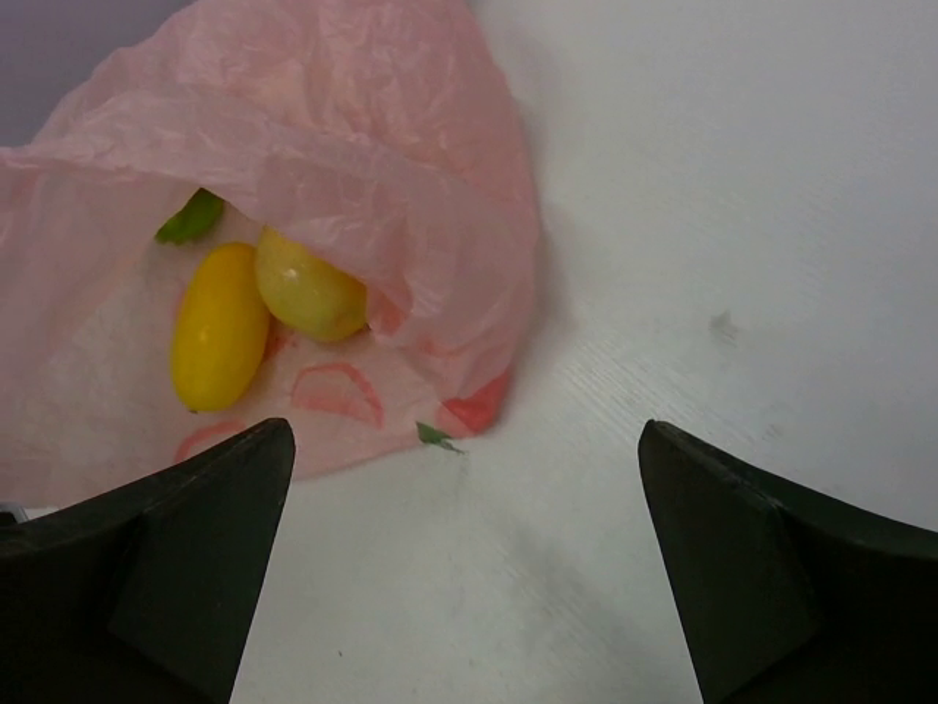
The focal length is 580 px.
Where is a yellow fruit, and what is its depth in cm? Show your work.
Pixel: (220, 341)
Endpoints: (205, 411), (239, 243)
Apparent size = sqrt((239 - 205)^2 + (411 - 243)^2) = 171 px
Real size ≈ 11.9 cm
Distance = focal length * real size / apparent size = 580 * 11.9 / 171 = 40.4 cm
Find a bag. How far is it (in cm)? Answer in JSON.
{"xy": [353, 125], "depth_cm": 31.7}
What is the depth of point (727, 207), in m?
0.32
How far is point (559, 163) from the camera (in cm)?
36.1
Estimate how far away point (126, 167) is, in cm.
25.2
